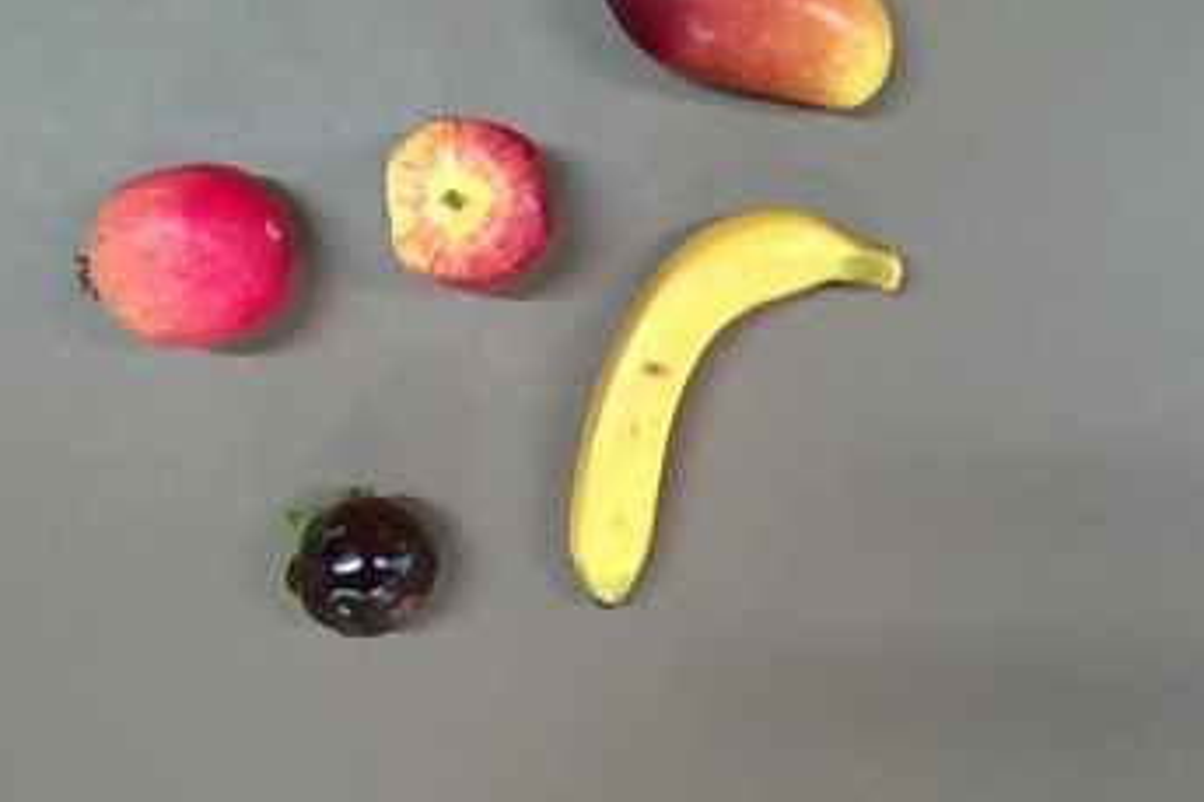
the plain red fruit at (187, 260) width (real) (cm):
7.9
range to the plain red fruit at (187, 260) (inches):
20.8
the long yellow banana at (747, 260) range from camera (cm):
55.2
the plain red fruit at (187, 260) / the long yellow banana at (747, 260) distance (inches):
8.7
